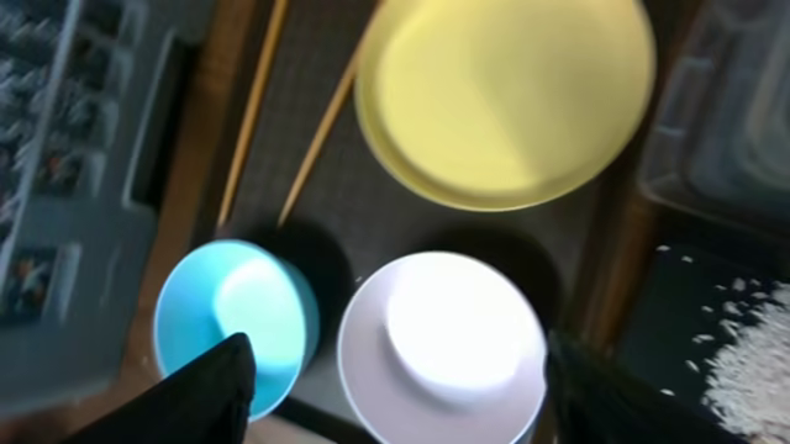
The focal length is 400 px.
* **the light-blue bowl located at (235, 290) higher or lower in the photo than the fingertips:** higher
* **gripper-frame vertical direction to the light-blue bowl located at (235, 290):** down
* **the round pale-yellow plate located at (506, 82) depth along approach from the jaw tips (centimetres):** 22
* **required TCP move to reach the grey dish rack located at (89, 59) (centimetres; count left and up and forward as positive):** 21, 6, 22
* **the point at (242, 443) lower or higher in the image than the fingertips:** lower
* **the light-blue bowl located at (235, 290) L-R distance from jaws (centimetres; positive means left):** 12
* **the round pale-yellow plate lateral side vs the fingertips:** right
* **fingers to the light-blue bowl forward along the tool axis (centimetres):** 19
